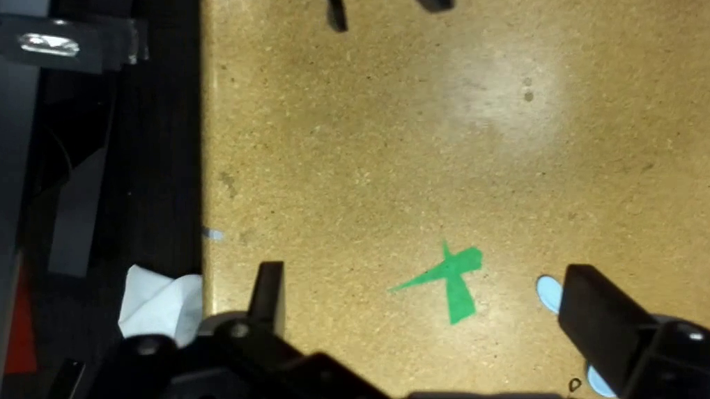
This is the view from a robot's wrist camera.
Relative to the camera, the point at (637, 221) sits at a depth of 0.43 m.
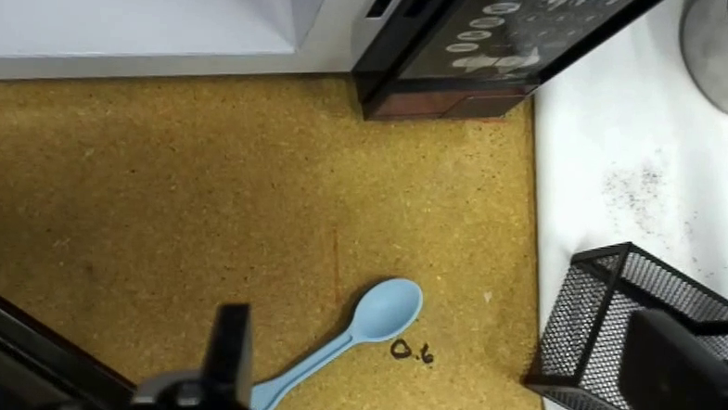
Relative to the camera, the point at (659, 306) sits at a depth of 0.46 m.
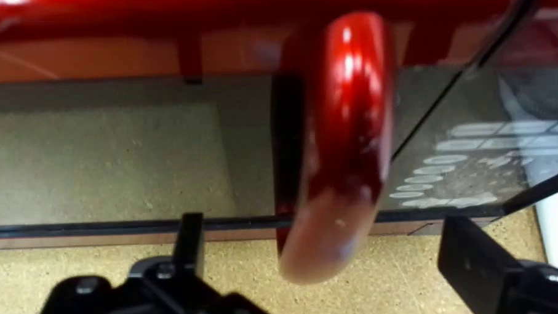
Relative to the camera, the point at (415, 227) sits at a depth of 0.31 m.
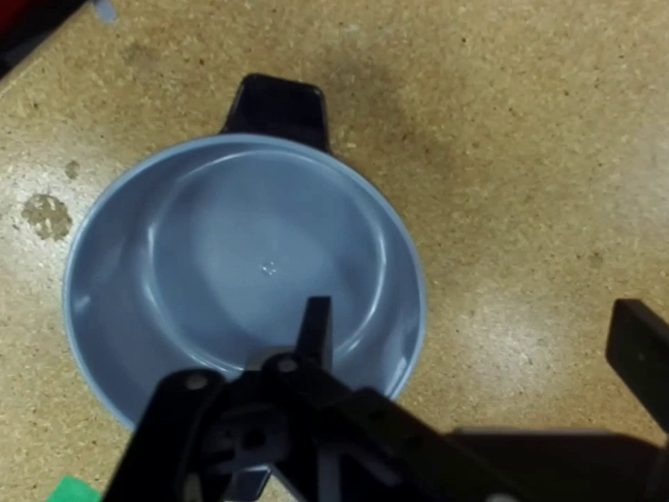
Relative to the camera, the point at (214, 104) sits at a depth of 0.21 m.
